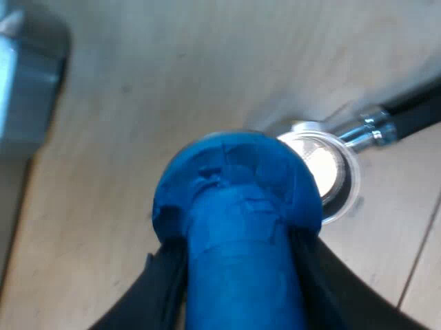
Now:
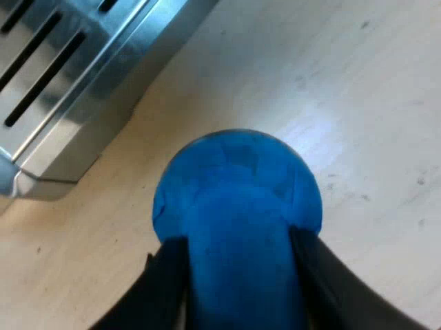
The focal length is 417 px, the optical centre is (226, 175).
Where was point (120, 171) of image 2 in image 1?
out of view
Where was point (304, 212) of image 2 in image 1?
moved
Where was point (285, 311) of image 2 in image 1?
on the gripper
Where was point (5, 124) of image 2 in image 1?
out of view
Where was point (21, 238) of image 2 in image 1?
out of view
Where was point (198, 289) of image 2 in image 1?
moved
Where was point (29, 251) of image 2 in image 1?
out of view
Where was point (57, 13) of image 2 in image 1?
out of view
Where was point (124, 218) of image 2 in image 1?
out of view
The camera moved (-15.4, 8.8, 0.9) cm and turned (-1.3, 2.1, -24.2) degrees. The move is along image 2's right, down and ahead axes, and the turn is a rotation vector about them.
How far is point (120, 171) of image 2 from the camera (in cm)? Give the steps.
In image 1: out of view, so can't triangulate
Depth by eye ≈ 27.6 cm
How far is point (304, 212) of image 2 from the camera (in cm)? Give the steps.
In image 1: it moved, so can't triangulate
Depth by eye ≈ 11.8 cm
